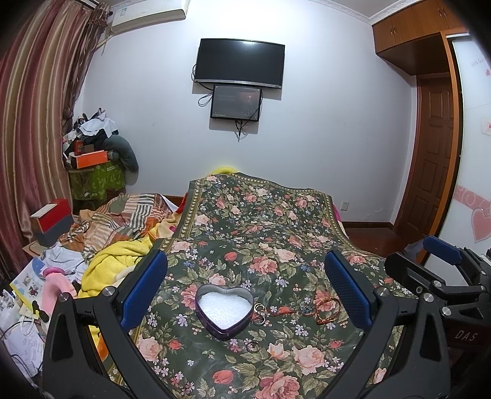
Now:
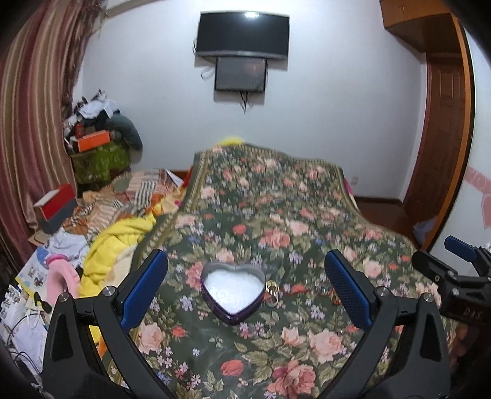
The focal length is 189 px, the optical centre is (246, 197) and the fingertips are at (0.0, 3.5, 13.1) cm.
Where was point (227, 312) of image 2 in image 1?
[219, 328]
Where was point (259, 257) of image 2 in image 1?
[248, 282]
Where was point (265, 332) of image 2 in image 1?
[253, 347]
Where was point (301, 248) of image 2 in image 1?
[287, 274]
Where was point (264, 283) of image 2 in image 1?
[252, 305]
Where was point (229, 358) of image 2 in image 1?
[220, 368]
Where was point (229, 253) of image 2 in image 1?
[220, 278]
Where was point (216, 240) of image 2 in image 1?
[209, 266]
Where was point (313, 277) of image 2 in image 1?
[298, 300]
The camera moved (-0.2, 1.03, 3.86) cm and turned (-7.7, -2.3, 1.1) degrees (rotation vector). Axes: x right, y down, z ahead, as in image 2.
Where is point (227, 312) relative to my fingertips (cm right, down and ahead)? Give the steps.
Same point in image 1: (219, 328)
Lens distortion: too large to triangulate
Depth by eye ≈ 21.4 cm
Right of the camera ≈ -2.4 cm
Down from the camera ≈ 15.0 cm
Offset = (right, down, depth) − fingertips = (-2.4, 15.0, 21.4) − (0.0, 3.5, 13.1) = (-2.4, 11.5, 8.3) cm
Between the fingers? no
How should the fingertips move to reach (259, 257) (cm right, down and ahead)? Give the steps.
Same point in image 1: (248, 282)
Lens distortion: small
With the camera's turn undone = (248, 282) rotated by (7.7, 2.3, -1.1) degrees = (257, 253)
Parallax in y = 253 − 257 = -4 px, too small to triangulate
Depth by eye ≈ 34.0 cm
Right of the camera ≈ 2.6 cm
Down from the camera ≈ 11.3 cm
Offset = (right, down, depth) − fingertips = (2.6, 11.3, 34.0) − (0.0, 3.5, 13.1) = (2.6, 7.8, 20.9) cm
Between the fingers? no
